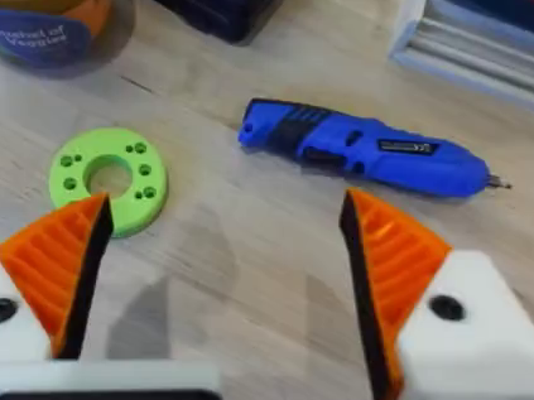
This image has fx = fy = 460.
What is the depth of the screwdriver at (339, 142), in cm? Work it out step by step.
True size: about 22.8 cm
Edges: (242, 120), (498, 180)
Size in the image = sqrt((498 - 242)^2 + (180 - 120)^2) = 263 px
Distance from the camera = focal length * true size / size in the image = 460 * 22.8 / 263 = 39.9 cm
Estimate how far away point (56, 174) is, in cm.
35.4
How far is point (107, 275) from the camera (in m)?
0.35
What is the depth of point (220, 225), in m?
0.37
